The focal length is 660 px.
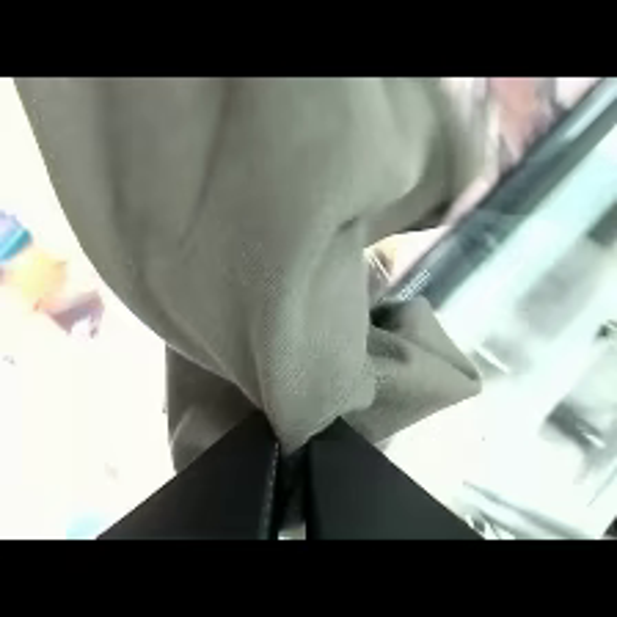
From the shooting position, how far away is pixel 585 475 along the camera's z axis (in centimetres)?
51.4

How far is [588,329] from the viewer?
1.572ft

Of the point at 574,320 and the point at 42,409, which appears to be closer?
the point at 42,409

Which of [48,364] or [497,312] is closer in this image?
[48,364]

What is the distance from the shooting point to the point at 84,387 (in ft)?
1.092

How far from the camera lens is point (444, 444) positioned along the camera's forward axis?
17.56 inches

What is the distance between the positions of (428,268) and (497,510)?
0.617 feet

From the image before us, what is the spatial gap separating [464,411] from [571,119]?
0.704 feet

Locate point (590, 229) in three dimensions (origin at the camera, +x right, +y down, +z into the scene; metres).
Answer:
(0.218, -0.064, 0.476)

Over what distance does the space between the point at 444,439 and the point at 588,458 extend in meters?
0.146

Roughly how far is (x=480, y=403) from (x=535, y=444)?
0.061m

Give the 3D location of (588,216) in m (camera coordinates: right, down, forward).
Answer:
(0.215, -0.074, 0.473)

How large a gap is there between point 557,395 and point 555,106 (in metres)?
0.202

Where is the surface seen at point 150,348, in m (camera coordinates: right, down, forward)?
(-0.072, 0.015, 0.346)

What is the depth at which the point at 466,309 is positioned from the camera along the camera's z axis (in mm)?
437

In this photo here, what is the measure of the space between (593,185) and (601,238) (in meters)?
0.039

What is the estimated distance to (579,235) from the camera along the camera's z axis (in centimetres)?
47.2

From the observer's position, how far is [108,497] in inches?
13.85

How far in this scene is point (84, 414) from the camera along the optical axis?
1.102 feet

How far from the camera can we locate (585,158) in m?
0.464

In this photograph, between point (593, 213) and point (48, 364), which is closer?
point (48, 364)
